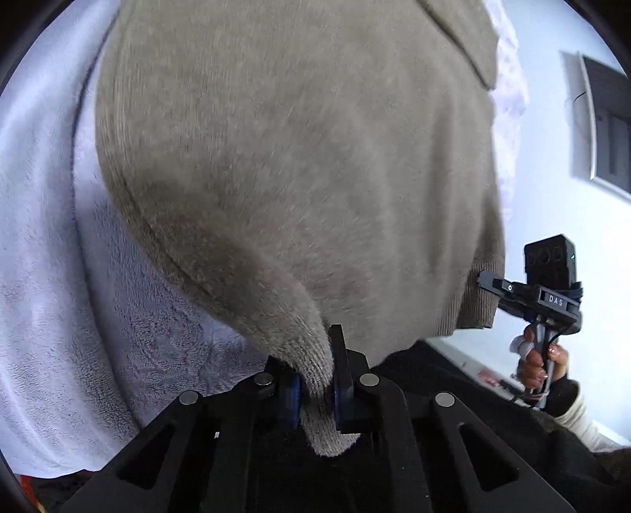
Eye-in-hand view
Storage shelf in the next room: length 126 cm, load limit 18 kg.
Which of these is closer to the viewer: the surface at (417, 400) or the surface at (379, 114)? The surface at (417, 400) is closest.
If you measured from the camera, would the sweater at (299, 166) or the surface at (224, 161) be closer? The surface at (224, 161), it seems.
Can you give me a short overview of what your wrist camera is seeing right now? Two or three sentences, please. I'm looking down at a knitted garment spread over pale, plush fabric, with part of it between my black gripper fingers. At the right, a hand is holding another black handheld device. A pale wall with a dark, light-framed panel is visible at the upper right.
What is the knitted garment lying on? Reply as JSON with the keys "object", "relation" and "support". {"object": "knitted garment", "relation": "on", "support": "pale plush fabric"}
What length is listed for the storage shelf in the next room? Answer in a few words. 126 cm
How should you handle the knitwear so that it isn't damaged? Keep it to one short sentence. Hold it gently and move it slowly so the knit doesn't stretch or snag.
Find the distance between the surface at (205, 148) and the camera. 82 mm, roughly.
